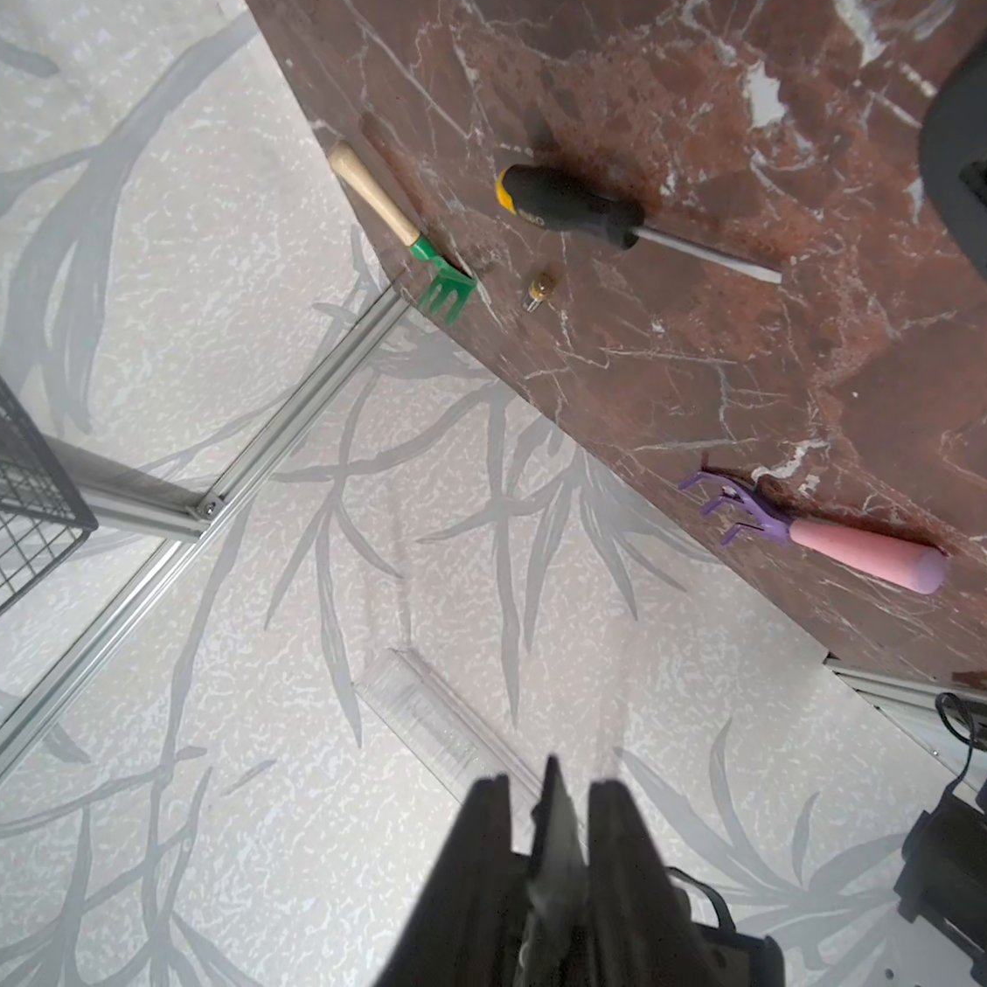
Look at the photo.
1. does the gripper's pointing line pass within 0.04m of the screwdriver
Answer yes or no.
No.
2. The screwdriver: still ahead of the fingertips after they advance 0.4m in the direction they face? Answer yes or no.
No.
